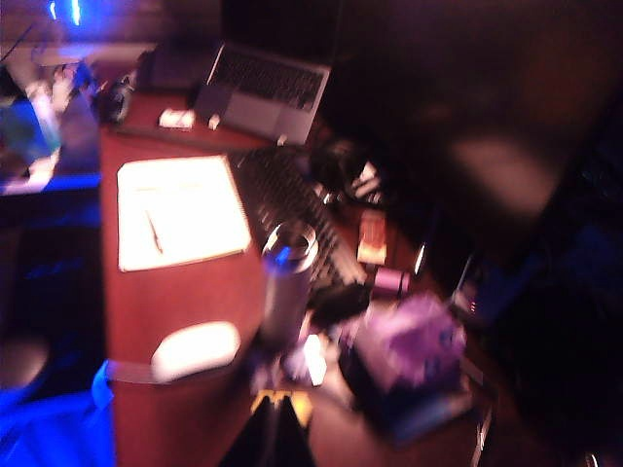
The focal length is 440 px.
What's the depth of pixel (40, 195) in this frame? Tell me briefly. I'd estimate 1.156 meters.
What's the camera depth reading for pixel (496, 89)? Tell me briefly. I'd say 0.612 meters.
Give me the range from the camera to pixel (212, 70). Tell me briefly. The camera is 1.146 meters from pixel (212, 70).
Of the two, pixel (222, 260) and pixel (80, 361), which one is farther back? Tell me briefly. Farther: pixel (80, 361)
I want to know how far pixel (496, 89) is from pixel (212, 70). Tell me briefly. Estimated: 0.775 meters.
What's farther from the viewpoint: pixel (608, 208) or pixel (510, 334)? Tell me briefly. Pixel (608, 208), I'd say.
